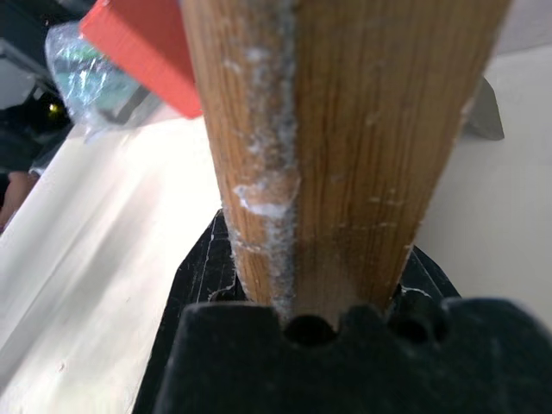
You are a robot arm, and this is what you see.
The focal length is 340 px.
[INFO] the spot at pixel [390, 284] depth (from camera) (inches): 3
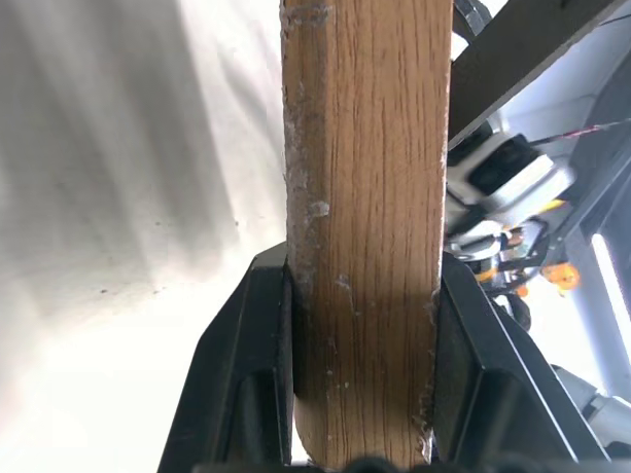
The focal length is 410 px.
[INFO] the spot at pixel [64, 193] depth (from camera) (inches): 5
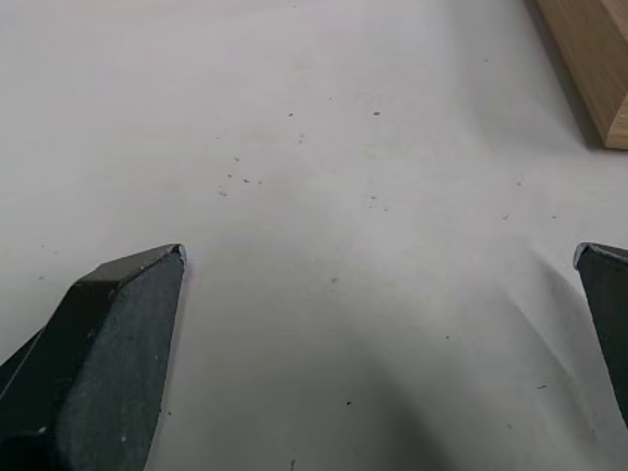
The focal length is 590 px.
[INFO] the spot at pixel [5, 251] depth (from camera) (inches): 5
